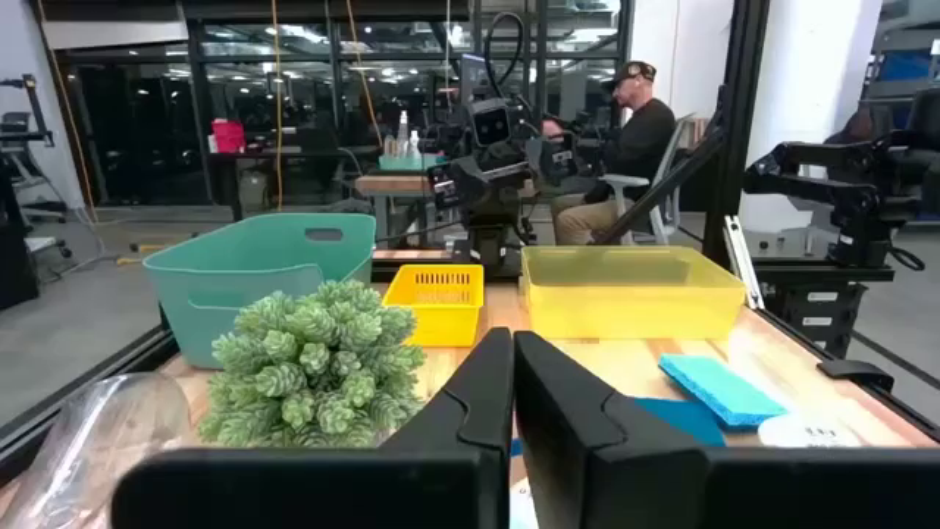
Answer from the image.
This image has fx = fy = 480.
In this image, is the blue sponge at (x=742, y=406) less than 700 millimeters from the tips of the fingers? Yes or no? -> Yes.
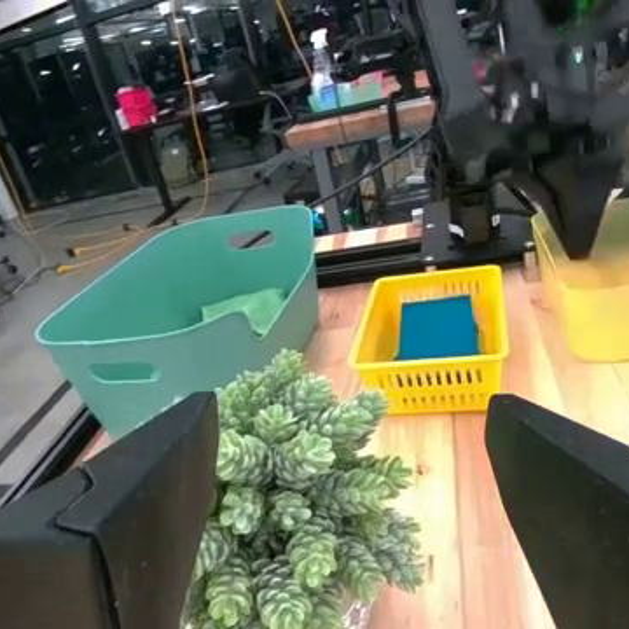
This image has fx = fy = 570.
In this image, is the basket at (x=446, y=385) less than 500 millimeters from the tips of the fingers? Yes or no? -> Yes.
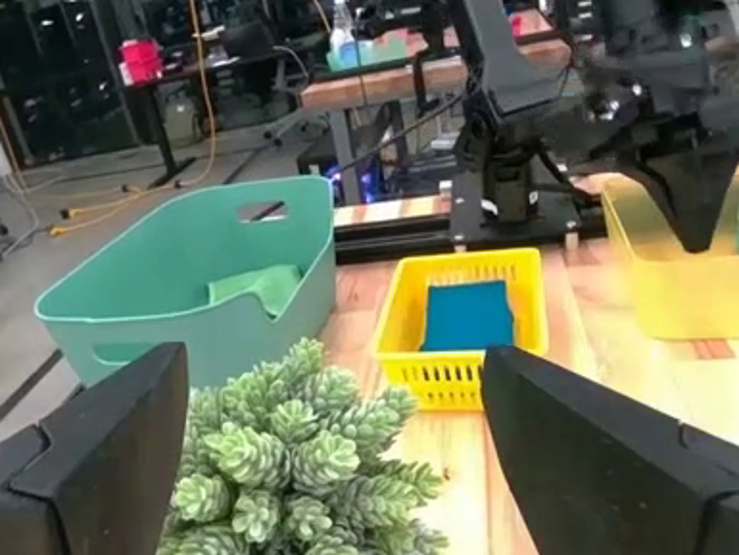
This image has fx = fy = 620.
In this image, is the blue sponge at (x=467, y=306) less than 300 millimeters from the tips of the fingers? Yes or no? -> No.
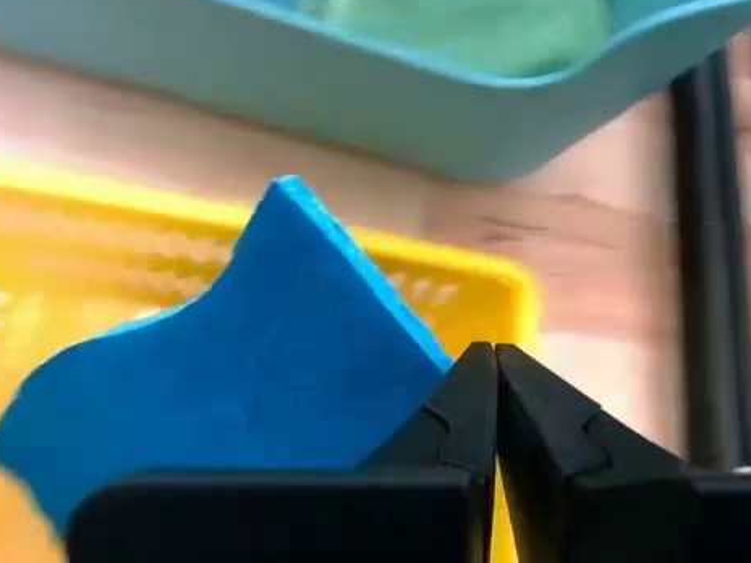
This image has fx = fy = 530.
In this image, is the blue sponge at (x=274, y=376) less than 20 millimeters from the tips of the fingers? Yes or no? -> No.
